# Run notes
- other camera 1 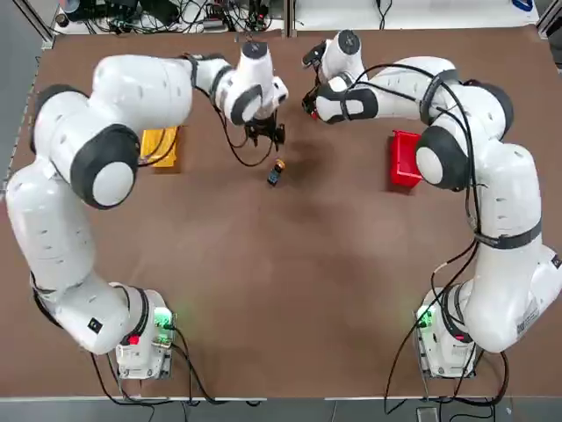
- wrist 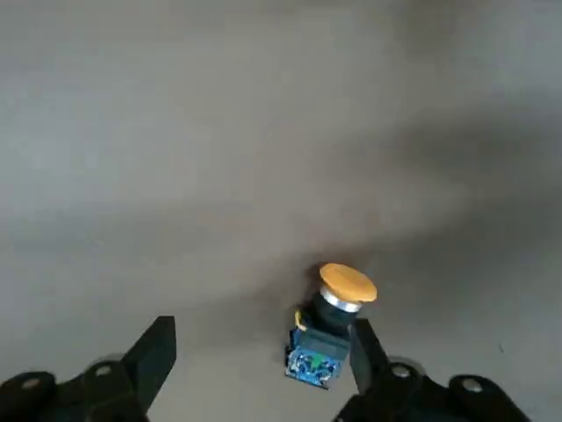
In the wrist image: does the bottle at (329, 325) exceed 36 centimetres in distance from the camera no
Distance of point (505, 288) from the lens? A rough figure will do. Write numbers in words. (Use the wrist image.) twenty-four centimetres
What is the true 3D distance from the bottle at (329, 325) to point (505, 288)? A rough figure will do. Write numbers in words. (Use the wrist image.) thirteen centimetres
